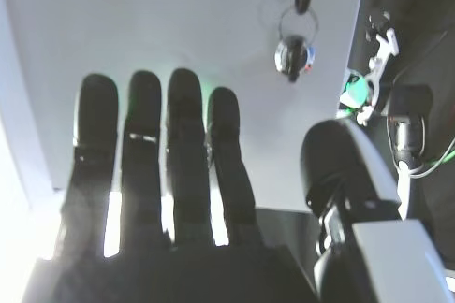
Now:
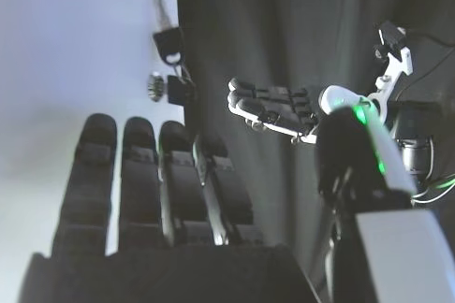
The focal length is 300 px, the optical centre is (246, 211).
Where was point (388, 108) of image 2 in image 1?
[380, 87]
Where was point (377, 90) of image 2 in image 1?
[370, 70]
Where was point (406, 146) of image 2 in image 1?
[400, 124]
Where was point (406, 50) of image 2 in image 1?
[391, 31]
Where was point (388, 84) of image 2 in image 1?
[379, 66]
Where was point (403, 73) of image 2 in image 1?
[391, 55]
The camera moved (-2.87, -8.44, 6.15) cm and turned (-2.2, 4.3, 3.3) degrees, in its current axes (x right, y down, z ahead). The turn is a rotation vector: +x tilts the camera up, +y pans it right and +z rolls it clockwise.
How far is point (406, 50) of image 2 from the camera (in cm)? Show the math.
In image 1: (391, 31)
Lens distortion: too large to triangulate
Depth by eye ≈ 32.7 cm
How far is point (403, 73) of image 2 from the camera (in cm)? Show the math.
In image 1: (391, 55)
Lens distortion: too large to triangulate
Depth by eye ≈ 36.4 cm
